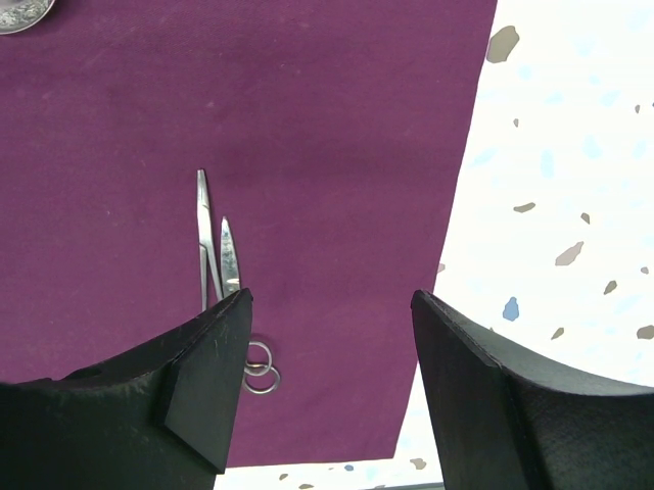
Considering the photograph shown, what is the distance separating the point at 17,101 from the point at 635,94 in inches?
12.62

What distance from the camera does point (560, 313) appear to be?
11.47 inches

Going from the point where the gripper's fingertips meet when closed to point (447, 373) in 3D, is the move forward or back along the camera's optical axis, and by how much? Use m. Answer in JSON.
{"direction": "back", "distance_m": 0.044}

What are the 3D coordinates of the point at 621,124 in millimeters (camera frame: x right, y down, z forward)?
(167, -74, 231)

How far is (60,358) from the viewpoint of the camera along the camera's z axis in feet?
0.835

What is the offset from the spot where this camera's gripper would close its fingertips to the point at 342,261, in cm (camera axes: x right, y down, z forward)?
(0.6, -1.2, 9.8)

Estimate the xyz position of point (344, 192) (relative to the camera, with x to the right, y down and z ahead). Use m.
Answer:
(0.005, -0.033, 0.228)

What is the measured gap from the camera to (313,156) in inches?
8.50

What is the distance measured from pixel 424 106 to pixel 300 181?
3.02 inches

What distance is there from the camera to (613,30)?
0.207m

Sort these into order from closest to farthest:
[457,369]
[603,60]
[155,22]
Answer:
[457,369]
[155,22]
[603,60]

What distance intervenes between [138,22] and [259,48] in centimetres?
5.4

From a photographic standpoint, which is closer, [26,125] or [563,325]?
[26,125]

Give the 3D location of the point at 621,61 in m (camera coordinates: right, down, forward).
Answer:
(0.155, -0.103, 0.215)

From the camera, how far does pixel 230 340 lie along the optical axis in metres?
0.118

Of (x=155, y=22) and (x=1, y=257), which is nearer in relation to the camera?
(x=155, y=22)

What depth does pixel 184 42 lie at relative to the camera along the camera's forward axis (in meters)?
0.184

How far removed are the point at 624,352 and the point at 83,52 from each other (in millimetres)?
410

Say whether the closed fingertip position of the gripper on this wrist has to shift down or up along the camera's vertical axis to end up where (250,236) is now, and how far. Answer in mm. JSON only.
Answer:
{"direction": "up", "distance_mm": 27}

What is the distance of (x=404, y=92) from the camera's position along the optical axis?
20.7 centimetres

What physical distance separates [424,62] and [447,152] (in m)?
0.049

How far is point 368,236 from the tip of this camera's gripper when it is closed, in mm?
99

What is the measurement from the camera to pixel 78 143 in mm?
198

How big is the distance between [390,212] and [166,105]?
13.2cm

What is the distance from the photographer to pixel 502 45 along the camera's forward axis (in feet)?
0.668

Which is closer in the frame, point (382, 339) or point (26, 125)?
point (26, 125)

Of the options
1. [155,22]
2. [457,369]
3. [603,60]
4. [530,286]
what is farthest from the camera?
[530,286]
